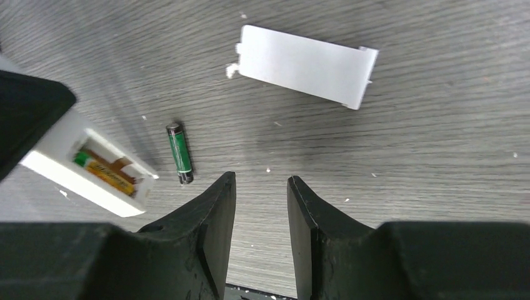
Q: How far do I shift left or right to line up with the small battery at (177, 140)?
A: It's 2.2 inches left.
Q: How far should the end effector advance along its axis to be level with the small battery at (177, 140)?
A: About 1.4 inches, forward only.
